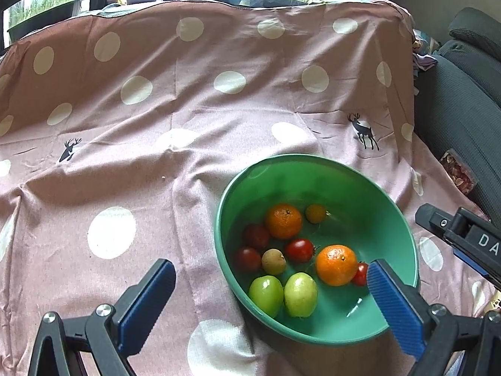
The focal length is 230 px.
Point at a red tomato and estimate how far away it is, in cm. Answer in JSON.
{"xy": [299, 251], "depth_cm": 24.1}
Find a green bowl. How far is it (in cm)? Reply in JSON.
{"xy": [363, 220], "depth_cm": 27.5}
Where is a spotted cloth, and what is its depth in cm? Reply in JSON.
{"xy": [116, 132], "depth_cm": 29.1}
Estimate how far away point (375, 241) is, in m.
0.259
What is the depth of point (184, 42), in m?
0.395
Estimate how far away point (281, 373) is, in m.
0.150
